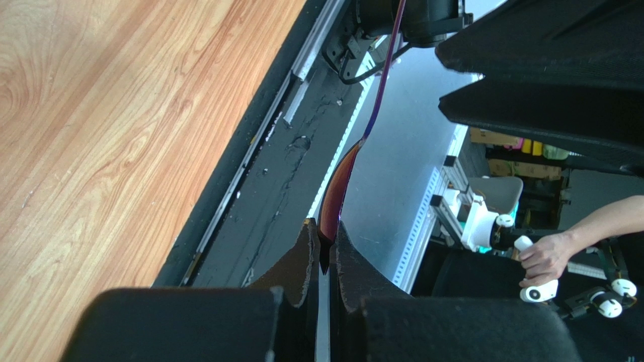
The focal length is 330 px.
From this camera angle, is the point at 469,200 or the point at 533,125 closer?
the point at 533,125

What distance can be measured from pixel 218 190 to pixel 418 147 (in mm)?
467

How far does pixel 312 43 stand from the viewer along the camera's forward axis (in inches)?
16.00

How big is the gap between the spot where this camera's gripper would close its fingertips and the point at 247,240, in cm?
25.1

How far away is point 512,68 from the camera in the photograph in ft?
0.372

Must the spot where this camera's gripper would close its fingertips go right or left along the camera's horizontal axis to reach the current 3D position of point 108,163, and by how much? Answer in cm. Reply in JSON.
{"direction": "left", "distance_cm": 17.4}

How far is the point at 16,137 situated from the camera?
0.706 feet

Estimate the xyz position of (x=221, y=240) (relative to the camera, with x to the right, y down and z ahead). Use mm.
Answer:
(-114, 61, 354)

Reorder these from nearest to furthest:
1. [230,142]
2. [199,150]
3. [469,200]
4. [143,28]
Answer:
[143,28], [199,150], [230,142], [469,200]

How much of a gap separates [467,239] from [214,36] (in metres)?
0.913

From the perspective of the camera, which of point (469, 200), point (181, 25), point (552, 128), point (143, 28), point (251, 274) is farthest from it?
point (469, 200)

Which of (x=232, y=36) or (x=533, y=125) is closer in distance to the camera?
(x=533, y=125)

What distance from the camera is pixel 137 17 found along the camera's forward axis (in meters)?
0.255

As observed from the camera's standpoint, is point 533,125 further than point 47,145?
No

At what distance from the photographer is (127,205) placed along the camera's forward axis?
0.906ft

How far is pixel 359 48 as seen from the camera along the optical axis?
1.513ft

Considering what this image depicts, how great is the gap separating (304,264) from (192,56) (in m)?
0.273

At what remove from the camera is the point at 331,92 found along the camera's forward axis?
0.442 meters

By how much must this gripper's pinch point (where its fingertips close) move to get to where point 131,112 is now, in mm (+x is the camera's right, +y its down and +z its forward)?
(-159, -77, 115)

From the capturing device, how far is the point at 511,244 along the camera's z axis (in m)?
0.935

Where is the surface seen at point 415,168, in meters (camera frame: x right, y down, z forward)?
(0.188, -0.033, 0.690)

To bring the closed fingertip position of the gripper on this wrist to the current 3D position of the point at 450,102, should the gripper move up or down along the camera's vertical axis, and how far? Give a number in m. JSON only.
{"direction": "up", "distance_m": 0.058}

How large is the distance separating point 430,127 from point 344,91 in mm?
322

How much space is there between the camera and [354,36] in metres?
0.449

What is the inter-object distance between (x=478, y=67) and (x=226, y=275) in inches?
13.02

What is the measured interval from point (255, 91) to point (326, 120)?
0.386ft

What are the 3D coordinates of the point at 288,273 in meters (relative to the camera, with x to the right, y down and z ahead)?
(-0.010, 0.023, 0.082)
